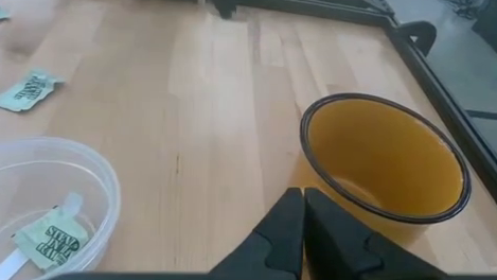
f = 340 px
1. lateral offset of the orange translucent cup @ column 384, row 164 from the gripper fingers?
3.2 inches to the right to line up with the orange translucent cup @ column 384, row 164.
2. Question for the scene: gripper goes 12 inches ahead in its facing direction — is the orange translucent cup @ column 384, row 164 still beyond it?
No
